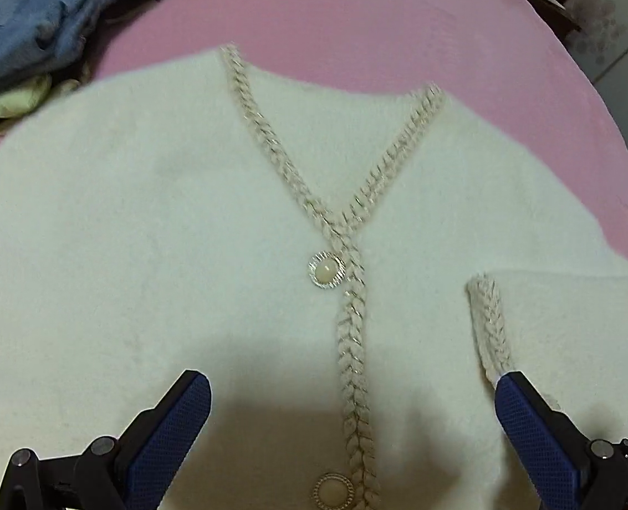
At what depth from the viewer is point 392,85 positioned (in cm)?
29.7

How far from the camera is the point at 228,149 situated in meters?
0.22

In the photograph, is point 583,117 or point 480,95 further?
point 583,117

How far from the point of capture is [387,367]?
0.18 m

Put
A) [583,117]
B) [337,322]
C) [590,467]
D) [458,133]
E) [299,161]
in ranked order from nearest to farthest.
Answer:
1. [590,467]
2. [337,322]
3. [299,161]
4. [458,133]
5. [583,117]

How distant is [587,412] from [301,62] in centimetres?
39.6

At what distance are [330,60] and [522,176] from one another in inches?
8.50

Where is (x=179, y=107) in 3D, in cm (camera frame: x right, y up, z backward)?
(-10.2, 11.0, -22.3)

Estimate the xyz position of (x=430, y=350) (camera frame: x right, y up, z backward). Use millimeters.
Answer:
(68, -56, -188)

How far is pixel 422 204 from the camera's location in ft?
0.76

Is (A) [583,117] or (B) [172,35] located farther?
(A) [583,117]

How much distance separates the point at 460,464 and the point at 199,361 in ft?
0.53

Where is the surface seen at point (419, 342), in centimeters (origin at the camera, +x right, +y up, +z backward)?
(6.2, -5.1, -18.8)

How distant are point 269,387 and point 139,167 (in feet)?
0.53

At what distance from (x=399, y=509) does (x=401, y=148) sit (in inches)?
9.87

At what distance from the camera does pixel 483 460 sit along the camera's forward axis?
163 millimetres

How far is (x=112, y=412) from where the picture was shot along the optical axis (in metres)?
0.14

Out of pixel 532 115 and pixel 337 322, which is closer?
pixel 337 322

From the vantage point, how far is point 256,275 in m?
0.19

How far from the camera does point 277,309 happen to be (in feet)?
0.59

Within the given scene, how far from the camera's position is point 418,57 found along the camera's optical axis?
1.092ft

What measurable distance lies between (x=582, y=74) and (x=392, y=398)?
827 mm

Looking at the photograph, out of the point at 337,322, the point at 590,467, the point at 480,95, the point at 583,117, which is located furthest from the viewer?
the point at 583,117
